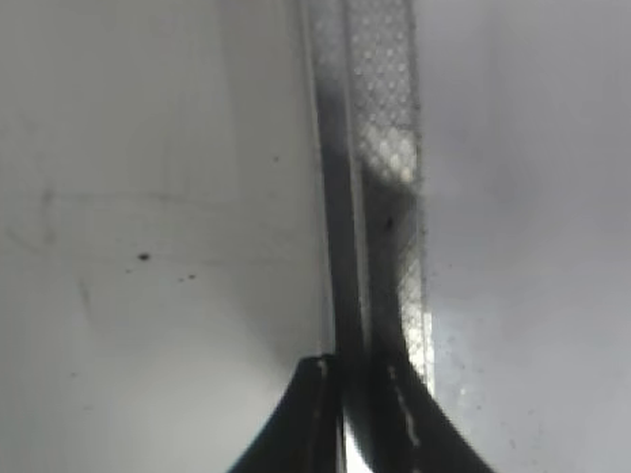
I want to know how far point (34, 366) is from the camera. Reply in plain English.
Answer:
Approximately 0.125 metres.
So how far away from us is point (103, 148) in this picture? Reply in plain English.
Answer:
0.114 metres from the camera.
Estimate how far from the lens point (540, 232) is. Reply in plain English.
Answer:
0.122 metres.
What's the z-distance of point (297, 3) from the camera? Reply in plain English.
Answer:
Point (297, 3) sits about 0.108 metres away.
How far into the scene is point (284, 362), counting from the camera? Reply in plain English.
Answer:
0.129 metres or so.
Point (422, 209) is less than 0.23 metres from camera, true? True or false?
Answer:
true
